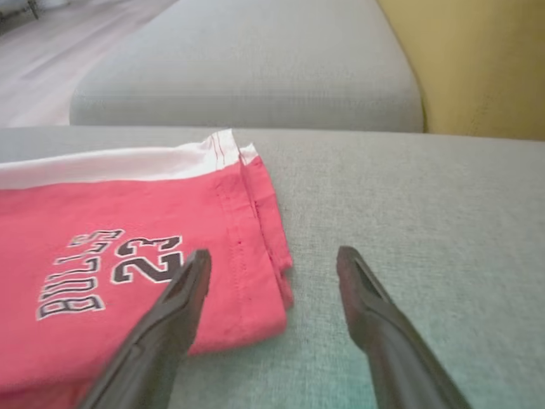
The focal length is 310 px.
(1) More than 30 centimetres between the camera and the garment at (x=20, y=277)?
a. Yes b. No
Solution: b
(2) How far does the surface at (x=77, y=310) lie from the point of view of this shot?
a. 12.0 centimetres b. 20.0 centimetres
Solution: a
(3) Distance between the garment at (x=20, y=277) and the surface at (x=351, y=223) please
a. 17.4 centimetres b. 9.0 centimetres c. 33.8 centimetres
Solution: a
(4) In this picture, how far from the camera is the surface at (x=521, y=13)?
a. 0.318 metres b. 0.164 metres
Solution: a
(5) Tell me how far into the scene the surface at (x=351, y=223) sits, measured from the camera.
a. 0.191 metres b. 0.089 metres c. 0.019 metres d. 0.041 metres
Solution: a
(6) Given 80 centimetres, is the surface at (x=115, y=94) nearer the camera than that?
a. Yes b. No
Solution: a
